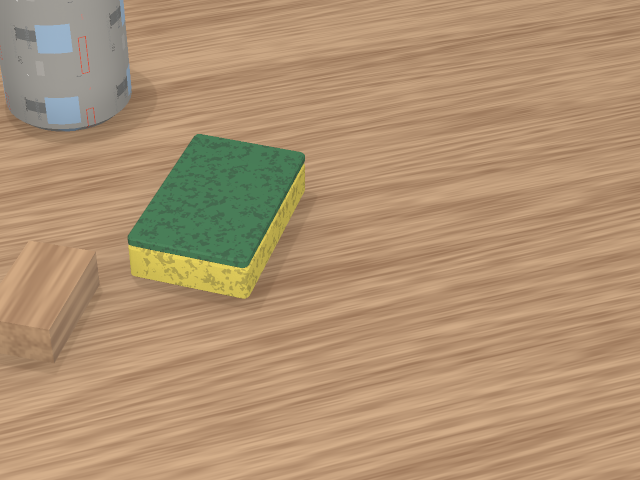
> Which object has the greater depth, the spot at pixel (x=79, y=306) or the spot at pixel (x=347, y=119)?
The spot at pixel (x=347, y=119)
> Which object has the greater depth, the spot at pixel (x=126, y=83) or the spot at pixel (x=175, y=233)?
The spot at pixel (x=126, y=83)
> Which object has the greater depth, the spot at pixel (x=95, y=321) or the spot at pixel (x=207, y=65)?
The spot at pixel (x=207, y=65)
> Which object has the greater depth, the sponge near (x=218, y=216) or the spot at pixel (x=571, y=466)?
The sponge near (x=218, y=216)
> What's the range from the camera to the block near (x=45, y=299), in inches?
29.4 inches
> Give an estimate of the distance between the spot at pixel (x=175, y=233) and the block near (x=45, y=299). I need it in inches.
3.3 inches
